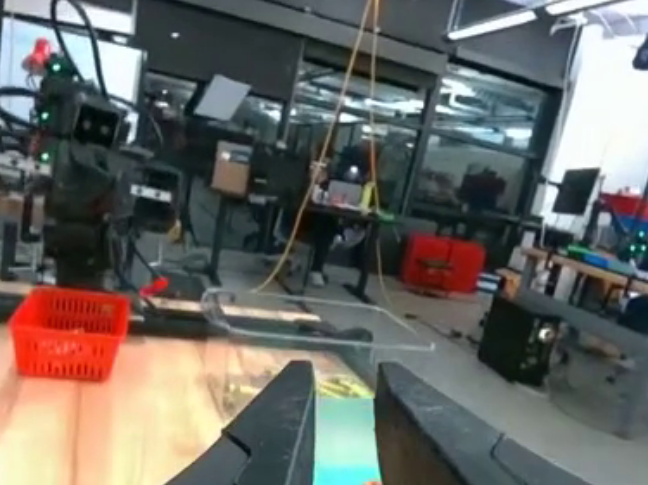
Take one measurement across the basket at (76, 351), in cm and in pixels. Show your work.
Physical span: about 10.8 cm
Opposite edges: (10, 329), (124, 339)
Apparent span = sqrt((124 - 10)^2 + (339 - 329)^2) = 114 px
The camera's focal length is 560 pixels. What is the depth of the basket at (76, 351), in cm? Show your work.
Distance = focal length * physical span / apparent span = 560 * 10.8 / 114 = 53.1 cm
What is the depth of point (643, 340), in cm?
291.1
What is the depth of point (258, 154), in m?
4.067
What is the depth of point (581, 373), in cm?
365.7
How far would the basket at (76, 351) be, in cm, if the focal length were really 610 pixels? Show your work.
Distance = focal length * physical span / apparent span = 610 * 10.8 / 114 = 57.8 cm
